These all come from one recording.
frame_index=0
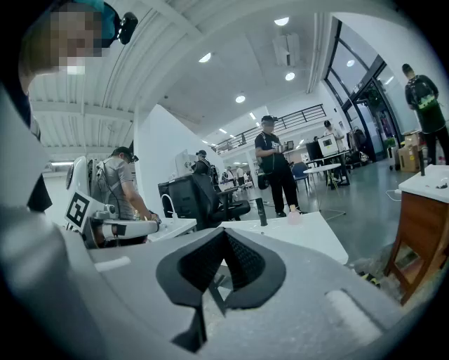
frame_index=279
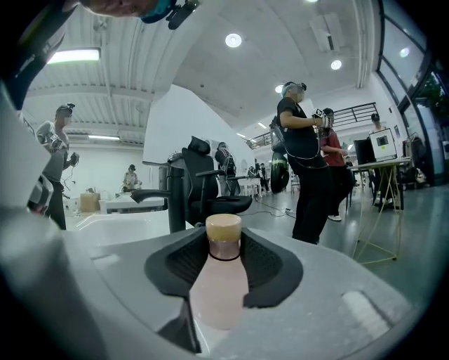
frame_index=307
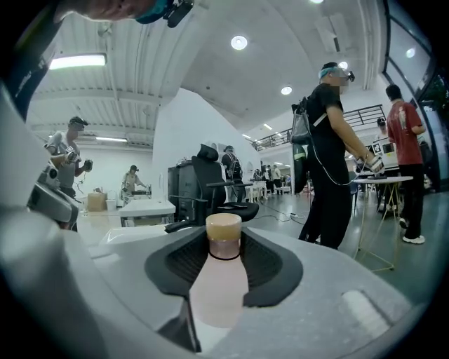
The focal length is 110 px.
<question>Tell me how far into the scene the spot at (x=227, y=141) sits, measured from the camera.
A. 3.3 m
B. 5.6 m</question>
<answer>A</answer>
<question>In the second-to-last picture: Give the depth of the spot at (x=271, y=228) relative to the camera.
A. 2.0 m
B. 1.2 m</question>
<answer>B</answer>
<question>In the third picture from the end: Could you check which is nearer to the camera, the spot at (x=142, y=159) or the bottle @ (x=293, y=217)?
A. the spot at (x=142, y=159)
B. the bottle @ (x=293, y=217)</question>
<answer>B</answer>
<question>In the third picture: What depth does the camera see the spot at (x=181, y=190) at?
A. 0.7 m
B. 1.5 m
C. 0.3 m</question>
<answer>B</answer>
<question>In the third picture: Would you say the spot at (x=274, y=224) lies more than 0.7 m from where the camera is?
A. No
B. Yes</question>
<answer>B</answer>
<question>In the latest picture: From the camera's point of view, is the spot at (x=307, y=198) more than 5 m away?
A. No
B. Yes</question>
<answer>A</answer>
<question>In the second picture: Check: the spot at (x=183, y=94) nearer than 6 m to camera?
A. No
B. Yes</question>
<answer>B</answer>
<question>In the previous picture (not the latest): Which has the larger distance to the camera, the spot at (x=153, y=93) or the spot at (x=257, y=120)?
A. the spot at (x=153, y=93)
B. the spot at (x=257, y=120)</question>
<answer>B</answer>
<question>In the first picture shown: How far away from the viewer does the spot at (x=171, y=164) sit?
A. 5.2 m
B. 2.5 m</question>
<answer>B</answer>
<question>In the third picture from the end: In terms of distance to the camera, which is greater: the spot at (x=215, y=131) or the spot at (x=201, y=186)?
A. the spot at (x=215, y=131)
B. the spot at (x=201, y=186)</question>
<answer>A</answer>
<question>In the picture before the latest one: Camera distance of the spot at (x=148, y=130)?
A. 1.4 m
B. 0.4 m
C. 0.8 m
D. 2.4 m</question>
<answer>A</answer>
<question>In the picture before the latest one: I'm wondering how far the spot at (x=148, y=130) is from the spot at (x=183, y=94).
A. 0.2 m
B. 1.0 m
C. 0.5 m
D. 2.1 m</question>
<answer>D</answer>
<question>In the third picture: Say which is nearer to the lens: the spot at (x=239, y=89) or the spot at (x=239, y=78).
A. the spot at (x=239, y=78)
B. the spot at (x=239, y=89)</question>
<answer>A</answer>
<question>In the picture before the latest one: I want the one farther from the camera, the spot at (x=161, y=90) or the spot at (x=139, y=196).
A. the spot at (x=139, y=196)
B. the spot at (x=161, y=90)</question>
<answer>B</answer>
